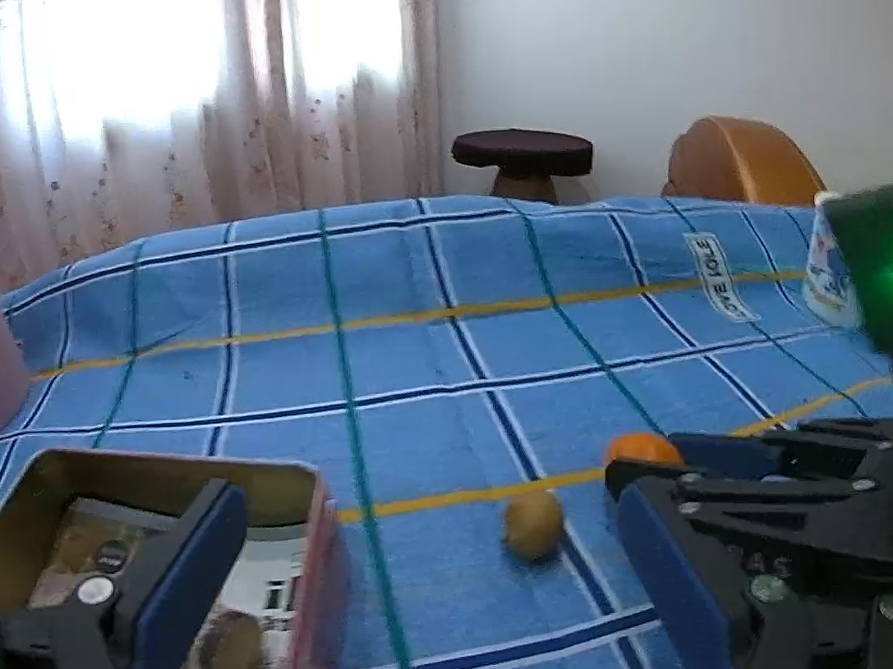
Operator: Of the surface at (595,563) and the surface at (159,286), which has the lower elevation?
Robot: surface at (595,563)
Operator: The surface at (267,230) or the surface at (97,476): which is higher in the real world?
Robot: surface at (267,230)
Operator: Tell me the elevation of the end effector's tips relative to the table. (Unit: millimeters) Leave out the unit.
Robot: 76
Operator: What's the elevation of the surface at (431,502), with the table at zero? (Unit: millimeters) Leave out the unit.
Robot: 0
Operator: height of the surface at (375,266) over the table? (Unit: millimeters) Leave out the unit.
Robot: 32
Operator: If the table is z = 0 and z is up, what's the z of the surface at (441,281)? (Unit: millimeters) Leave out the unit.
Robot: 21
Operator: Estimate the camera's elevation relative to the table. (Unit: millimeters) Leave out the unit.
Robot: 176
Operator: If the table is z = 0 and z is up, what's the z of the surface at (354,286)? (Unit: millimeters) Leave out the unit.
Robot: 22
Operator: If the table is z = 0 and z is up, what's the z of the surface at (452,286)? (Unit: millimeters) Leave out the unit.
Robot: 18
